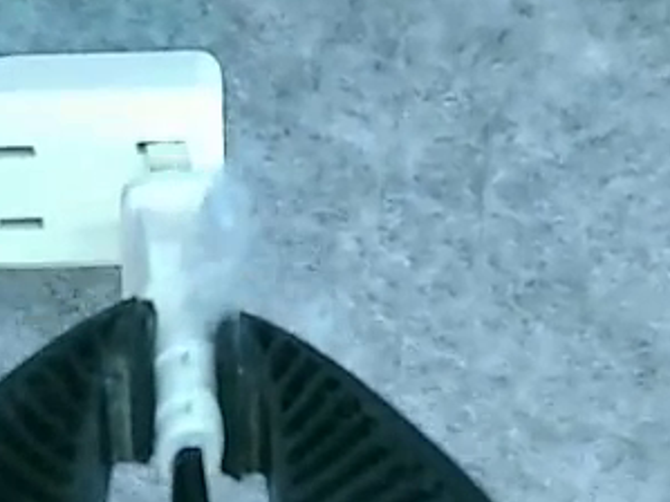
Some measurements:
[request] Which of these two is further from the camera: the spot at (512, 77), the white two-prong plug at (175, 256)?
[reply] The spot at (512, 77) is further away.
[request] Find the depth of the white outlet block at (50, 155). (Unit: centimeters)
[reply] I'd estimate 14.4 cm.
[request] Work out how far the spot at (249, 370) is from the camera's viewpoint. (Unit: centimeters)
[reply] 11.8 cm from the camera.
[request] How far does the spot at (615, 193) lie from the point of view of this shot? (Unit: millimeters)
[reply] Somewhere near 173 mm.
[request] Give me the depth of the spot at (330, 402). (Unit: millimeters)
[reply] 113 mm.
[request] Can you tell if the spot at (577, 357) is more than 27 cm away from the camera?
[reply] no
